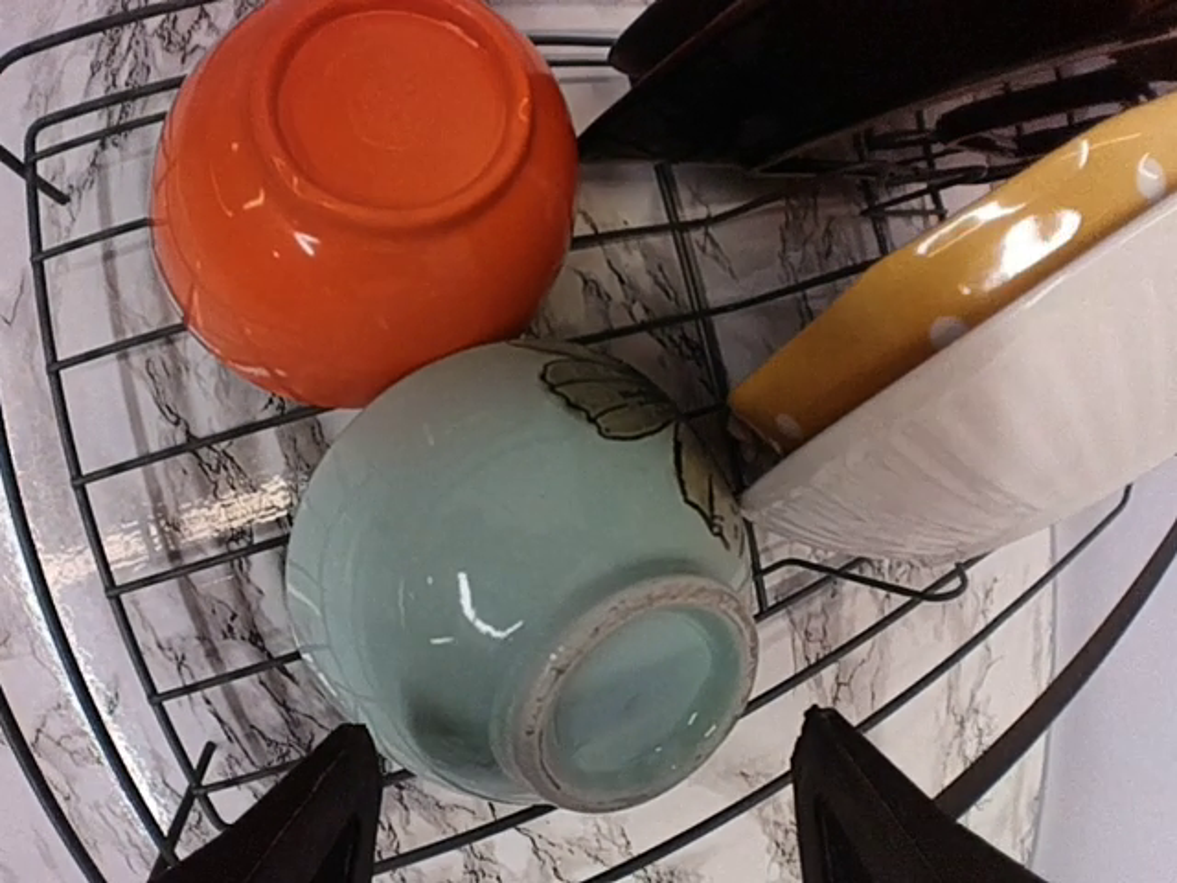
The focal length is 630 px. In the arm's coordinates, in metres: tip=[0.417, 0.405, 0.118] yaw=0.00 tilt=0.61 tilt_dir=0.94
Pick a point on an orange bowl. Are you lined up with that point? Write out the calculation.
Orange bowl: pixel (365, 183)
Spot straight below the gripper: (568, 733)
Error right in the picture ≈ -0.033 m
Error up in the picture ≈ 0.099 m
Picture right, in the arm's axes = (cos(yaw), sin(yaw)) = (cos(0.00), sin(0.00)) = (1.000, 0.000)
Picture up, in the arm's axes = (-sin(yaw), cos(yaw)) = (0.000, 1.000)
Move = error right * picture right + error up * picture up = -0.033 * (1.000, 0.000) + 0.099 * (0.000, 1.000) = (-0.033, 0.099) m
Target = tip + move = (0.417, 0.405) + (-0.033, 0.099) = (0.384, 0.504) m
Length of the move = sqrt((-0.033)^2 + 0.099^2) = 0.104 m
Lined up (within 0.02 m)? 0.104 >= 0.02, so no
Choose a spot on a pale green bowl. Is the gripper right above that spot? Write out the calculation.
Pale green bowl: pixel (517, 571)
Spot straight below the gripper: (568, 733)
Error right in the picture ≈ -0.007 m
Error up in the picture ≈ 0.029 m
Picture right, in the arm's axes = (cos(yaw), sin(yaw)) = (cos(0.00), sin(0.00)) = (1.000, 0.000)
Picture up, in the arm's axes = (-sin(yaw), cos(yaw)) = (0.000, 1.000)
Move = error right * picture right + error up * picture up = -0.007 * (1.000, 0.000) + 0.029 * (0.000, 1.000) = (-0.007, 0.029) m
Target = tip + move = (0.417, 0.405) + (-0.007, 0.029) = (0.410, 0.434) m
Length of the move = sqrt((-0.007)^2 + 0.029^2) = 0.030 m
Lined up (within 0.02 m)? 0.030 >= 0.02, so no
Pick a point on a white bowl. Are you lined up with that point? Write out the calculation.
White bowl: pixel (1032, 418)
Spot straight below the gripper: (568, 733)
Error right in the picture ≈ 0.067 m
Error up in the picture ≈ 0.054 m
Picture right, in the arm's axes = (cos(yaw), sin(yaw)) = (cos(0.00), sin(0.00)) = (1.000, 0.000)
Picture up, in the arm's axes = (-sin(yaw), cos(yaw)) = (0.000, 1.000)
Move = error right * picture right + error up * picture up = 0.067 * (1.000, 0.000) + 0.054 * (0.000, 1.000) = (0.067, 0.054) m
Target = tip + move = (0.417, 0.405) + (0.067, 0.054) = (0.484, 0.459) m
Length of the move = sqrt(0.067^2 + 0.054^2) = 0.086 m
Lined up (within 0.02 m)? 0.086 >= 0.02, so no
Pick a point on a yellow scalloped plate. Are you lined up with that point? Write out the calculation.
Yellow scalloped plate: pixel (933, 289)
Spot straight below the gripper: (568, 733)
Error right in the picture ≈ 0.050 m
Error up in the picture ≈ 0.075 m
Picture right, in the arm's axes = (cos(yaw), sin(yaw)) = (cos(0.00), sin(0.00)) = (1.000, 0.000)
Picture up, in the arm's axes = (-sin(yaw), cos(yaw)) = (0.000, 1.000)
Move = error right * picture right + error up * picture up = 0.050 * (1.000, 0.000) + 0.075 * (0.000, 1.000) = (0.050, 0.075) m
Target = tip + move = (0.417, 0.405) + (0.050, 0.075) = (0.467, 0.480) m
Length of the move = sqrt(0.050^2 + 0.075^2) = 0.090 m
Lined up (within 0.02 m)? 0.090 >= 0.02, so no
